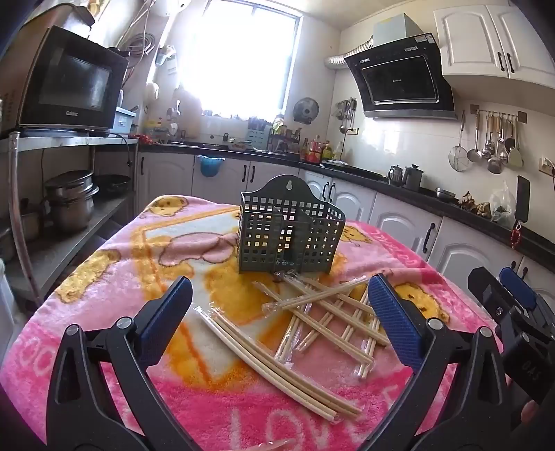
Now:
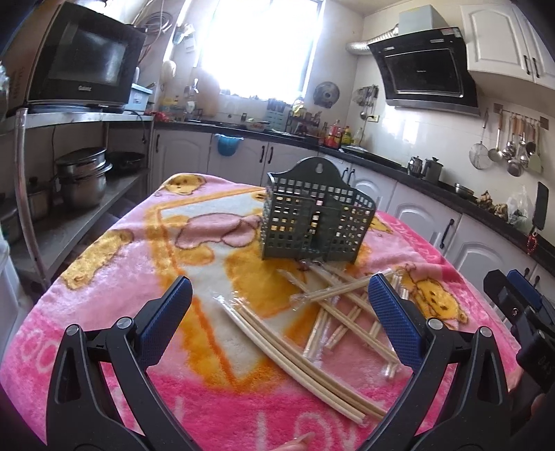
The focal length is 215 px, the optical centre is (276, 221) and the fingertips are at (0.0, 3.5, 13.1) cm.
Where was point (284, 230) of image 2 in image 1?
[259, 245]
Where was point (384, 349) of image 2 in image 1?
[357, 351]
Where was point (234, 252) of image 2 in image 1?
[213, 267]
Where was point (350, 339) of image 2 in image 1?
[321, 343]
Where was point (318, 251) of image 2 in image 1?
[293, 263]
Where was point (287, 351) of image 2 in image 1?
[259, 354]
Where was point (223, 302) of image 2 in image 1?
[201, 312]
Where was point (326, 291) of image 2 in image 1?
[299, 299]
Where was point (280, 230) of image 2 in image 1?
[254, 245]
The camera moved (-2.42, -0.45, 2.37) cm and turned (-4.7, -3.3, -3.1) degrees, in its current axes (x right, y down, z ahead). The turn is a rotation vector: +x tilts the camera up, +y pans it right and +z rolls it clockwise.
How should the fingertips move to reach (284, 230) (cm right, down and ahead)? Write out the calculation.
In image 1: (259, 245)
Lens distortion: too large to triangulate
Depth by eye ≈ 32.1 cm
Right of the camera = (x - centre x) × depth / focal length = (284 - 276) × 32.1 / 215 = 1.2 cm
Down from the camera = (y - centre y) × depth / focal length = (230 - 221) × 32.1 / 215 = 1.3 cm
From the fingertips = (right, down, depth) - fingertips = (1.2, 1.3, 32.1) - (0.0, 3.5, 13.1) = (1.2, -2.2, 19.0) cm
If I closed now, would that point be between the fingertips? no
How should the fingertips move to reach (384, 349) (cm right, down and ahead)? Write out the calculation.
In image 1: (357, 351)
Lens distortion: too large to triangulate
Depth by eye ≈ 18.3 cm
Right of the camera ≈ 11.9 cm
Down from the camera ≈ 14.2 cm
From the fingertips = (right, down, depth) - fingertips = (11.9, 14.2, 18.3) - (0.0, 3.5, 13.1) = (11.9, 10.7, 5.2) cm
If I closed now, would that point be between the fingertips? no
